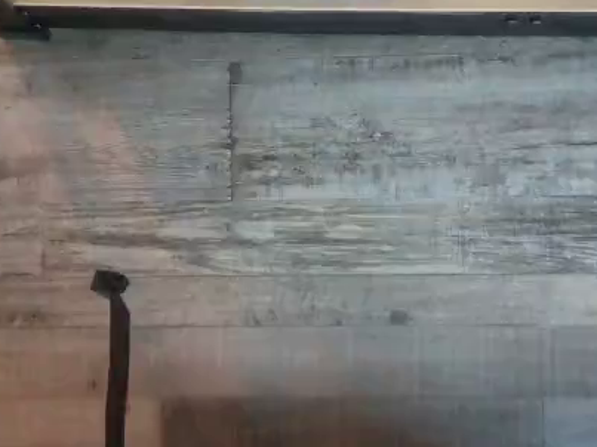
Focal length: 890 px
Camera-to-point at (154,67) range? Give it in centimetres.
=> 84.8
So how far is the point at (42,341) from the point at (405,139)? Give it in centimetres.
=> 38.9
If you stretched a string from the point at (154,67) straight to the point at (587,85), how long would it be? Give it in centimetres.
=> 40.1
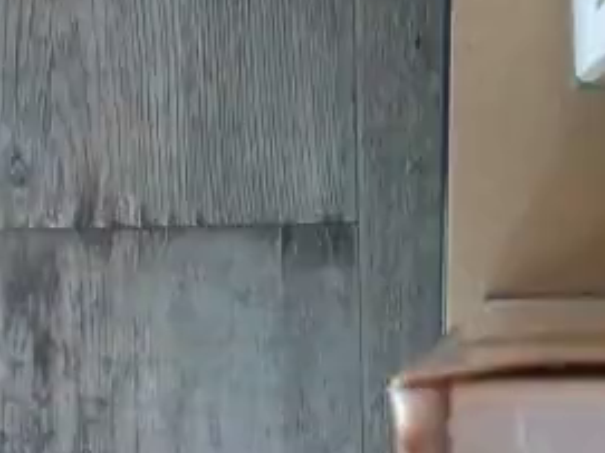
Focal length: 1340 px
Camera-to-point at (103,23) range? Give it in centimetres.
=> 40.6
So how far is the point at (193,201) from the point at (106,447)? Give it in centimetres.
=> 7.6
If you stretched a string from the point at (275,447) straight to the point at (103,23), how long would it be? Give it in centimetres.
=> 13.6
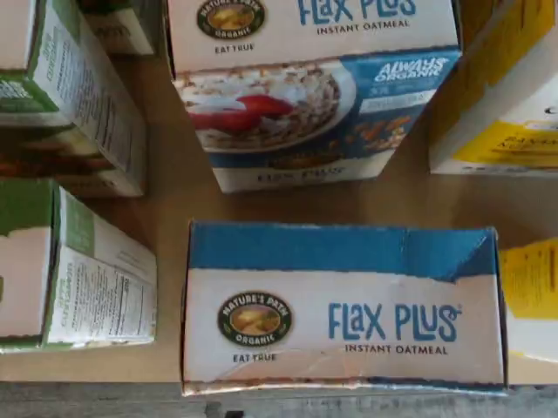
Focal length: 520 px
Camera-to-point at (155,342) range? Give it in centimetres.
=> 39.2
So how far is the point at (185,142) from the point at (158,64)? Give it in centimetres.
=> 7.3
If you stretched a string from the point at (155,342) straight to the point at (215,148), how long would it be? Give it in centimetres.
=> 16.9
